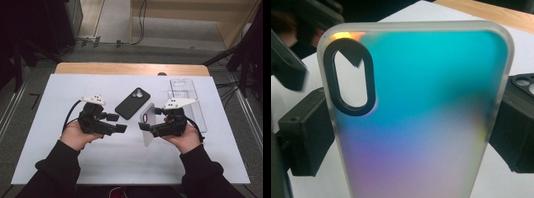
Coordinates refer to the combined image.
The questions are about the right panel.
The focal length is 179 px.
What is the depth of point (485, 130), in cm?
7.8
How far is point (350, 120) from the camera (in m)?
0.08
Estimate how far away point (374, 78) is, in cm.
6.9
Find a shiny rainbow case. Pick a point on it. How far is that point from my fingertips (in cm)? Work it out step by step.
Where the fingertips would meet: pixel (407, 109), depth ≈ 11.2 cm
Shiny rainbow case: pixel (417, 114), depth ≈ 7.5 cm
Forward = object depth - fingertip depth = 7.5 - 11.2 = -3.7 cm
Right of the fingertips ≈ 0.1 cm
Down from the fingertips ≈ 0.0 cm
Total distance = sqrt(forward^2 + right^2 + down^2) = sqrt((-3.7)^2 + 0.1^2 + 0.0^2) = 3.7 cm
